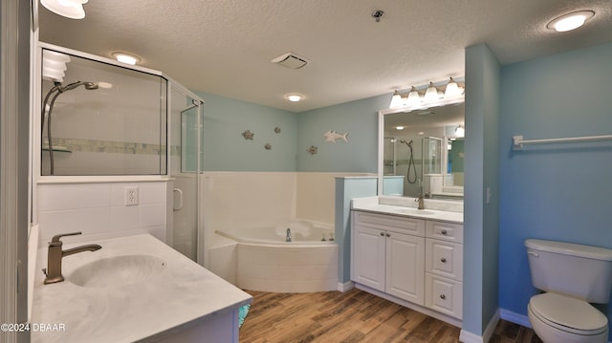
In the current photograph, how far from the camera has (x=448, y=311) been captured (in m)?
2.27

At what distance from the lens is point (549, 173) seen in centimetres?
222

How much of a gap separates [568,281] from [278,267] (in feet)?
7.69

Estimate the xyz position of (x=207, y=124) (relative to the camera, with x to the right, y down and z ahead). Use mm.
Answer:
(-1230, -588, 3453)

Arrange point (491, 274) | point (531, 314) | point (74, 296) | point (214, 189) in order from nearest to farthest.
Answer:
point (74, 296)
point (531, 314)
point (491, 274)
point (214, 189)

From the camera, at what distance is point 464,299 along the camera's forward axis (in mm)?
2068

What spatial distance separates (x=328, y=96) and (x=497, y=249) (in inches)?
93.7

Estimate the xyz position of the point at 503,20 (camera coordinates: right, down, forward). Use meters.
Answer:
(1.23, -0.94, 1.71)

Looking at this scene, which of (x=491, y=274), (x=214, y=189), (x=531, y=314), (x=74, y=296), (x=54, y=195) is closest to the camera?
(x=74, y=296)

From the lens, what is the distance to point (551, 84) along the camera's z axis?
2219 millimetres

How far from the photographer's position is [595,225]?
6.70ft

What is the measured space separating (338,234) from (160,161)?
1.87 metres

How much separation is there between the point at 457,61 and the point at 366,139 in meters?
1.38

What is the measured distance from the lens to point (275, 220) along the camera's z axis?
4.08 meters

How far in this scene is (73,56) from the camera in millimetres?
1715

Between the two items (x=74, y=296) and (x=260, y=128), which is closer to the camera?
(x=74, y=296)

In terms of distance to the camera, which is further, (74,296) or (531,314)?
(531,314)

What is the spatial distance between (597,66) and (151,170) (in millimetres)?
3416

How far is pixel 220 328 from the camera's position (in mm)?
874

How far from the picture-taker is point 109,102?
91.0 inches

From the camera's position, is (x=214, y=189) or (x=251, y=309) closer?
(x=251, y=309)

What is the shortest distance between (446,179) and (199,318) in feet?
8.78

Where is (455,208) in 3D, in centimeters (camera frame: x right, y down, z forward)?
(148, 37, 272)
